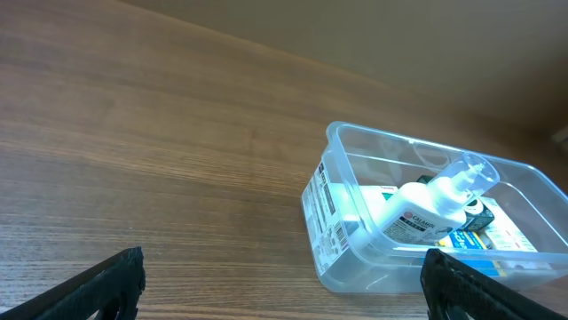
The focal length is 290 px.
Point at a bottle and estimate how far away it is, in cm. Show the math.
Location: (422, 212)
Edges: (429, 182), (454, 229)
Span in pixels = √((454 - 429)² + (229 - 182)²) = 53 px
Real span ≈ 4.4 cm
Distance = focal length × real span / span in pixels = 290 × 4.4 / 53 = 24.1 cm
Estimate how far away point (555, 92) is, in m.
0.758
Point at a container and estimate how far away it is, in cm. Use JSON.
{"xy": [367, 263], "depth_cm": 21.3}
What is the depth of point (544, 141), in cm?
81.8
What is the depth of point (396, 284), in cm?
26.3
